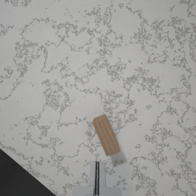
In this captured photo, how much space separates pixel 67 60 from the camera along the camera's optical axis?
32.9 cm

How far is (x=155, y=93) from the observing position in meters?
0.327

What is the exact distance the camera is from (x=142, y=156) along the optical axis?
332mm

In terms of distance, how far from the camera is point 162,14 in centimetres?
32.2

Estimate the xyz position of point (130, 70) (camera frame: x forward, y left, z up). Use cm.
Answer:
(32.7, -8.3, 7.0)

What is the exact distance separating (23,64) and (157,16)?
358 millimetres

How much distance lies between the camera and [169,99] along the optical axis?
12.88 inches

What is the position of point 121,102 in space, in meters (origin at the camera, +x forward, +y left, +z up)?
(0.329, -0.059, -0.012)

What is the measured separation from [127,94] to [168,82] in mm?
108

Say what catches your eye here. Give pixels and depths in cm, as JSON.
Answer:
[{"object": "block", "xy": [106, 135], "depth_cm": 28.0}]

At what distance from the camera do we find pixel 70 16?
1.069 feet

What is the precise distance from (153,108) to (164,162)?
5.62 inches

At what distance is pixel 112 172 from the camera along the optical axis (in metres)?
0.334

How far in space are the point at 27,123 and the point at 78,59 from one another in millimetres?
213

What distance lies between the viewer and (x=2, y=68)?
332mm
